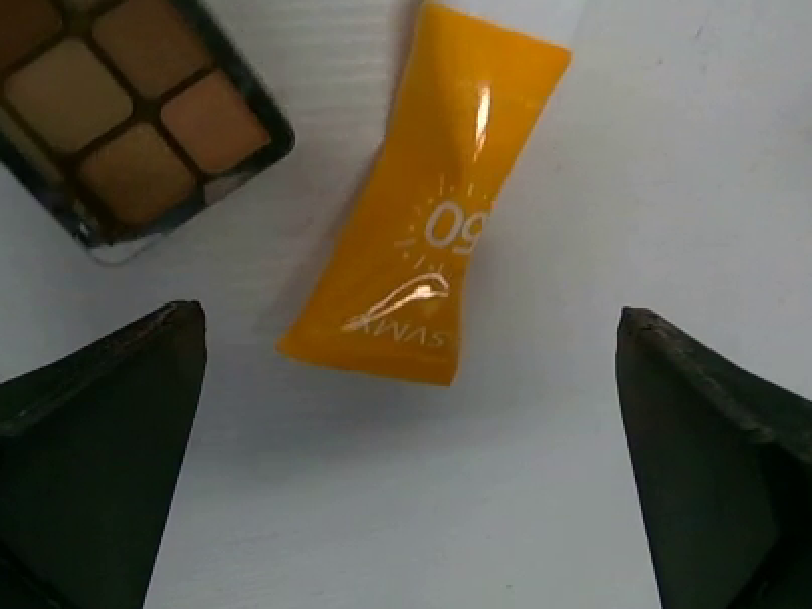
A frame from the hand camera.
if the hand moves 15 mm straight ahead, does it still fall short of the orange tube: yep
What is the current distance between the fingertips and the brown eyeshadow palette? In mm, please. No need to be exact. about 94 mm
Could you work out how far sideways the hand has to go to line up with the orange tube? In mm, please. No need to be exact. right by 6 mm
